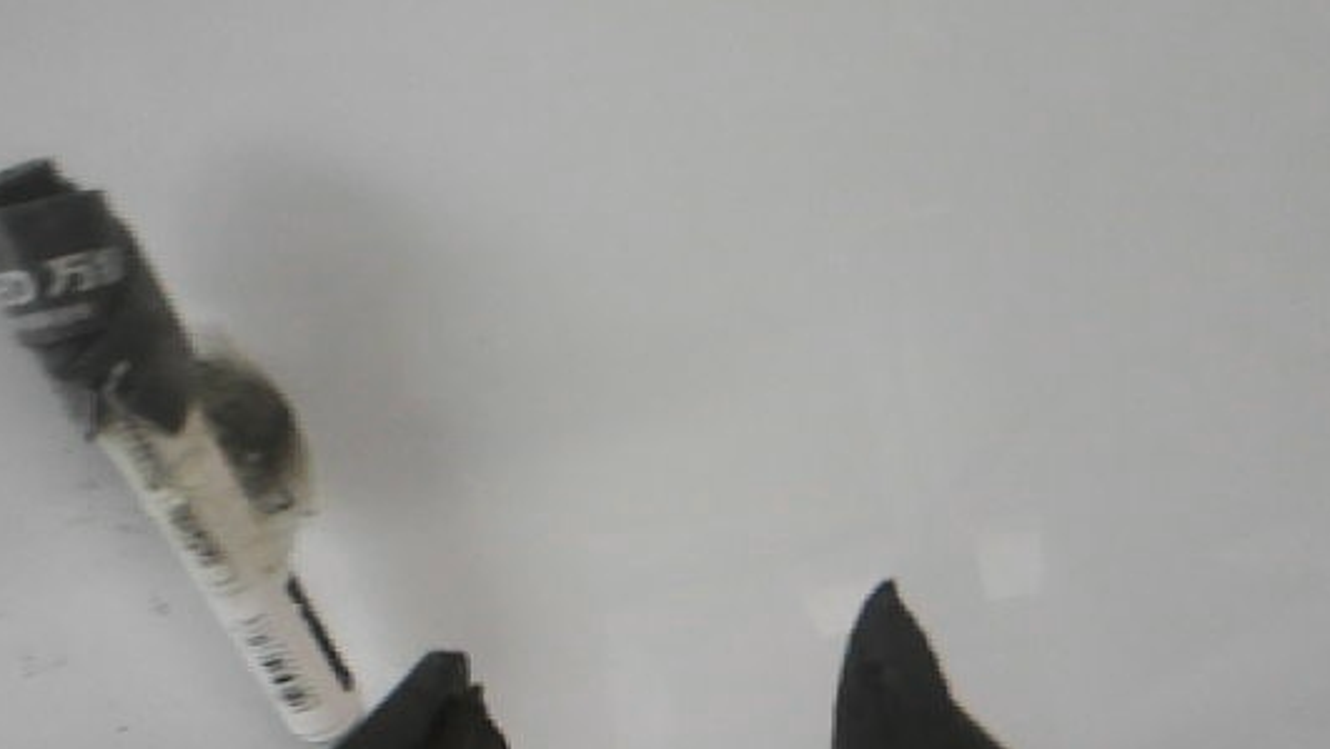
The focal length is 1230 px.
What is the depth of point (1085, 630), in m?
0.298
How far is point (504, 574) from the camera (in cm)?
25.6
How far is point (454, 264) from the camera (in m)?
0.223
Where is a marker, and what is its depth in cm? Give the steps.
Pixel: (199, 432)
Edge pixels: (129, 480), (268, 383)
Span in the image = sqrt((268 - 129)^2 + (480 - 383)^2) = 169 px
True span ≈ 2.9 cm
Distance = focal length * true span / span in the image = 1230 * 2.9 / 169 = 21.1 cm
